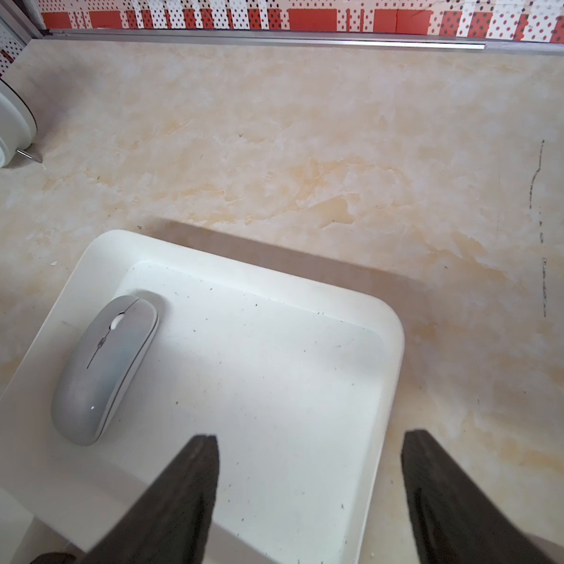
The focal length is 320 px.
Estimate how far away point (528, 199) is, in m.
0.254
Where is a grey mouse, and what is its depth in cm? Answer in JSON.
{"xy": [105, 367], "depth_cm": 24.5}
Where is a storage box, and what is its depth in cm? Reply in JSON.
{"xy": [291, 391], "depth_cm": 23.4}
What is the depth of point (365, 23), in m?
0.395
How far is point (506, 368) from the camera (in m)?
0.213
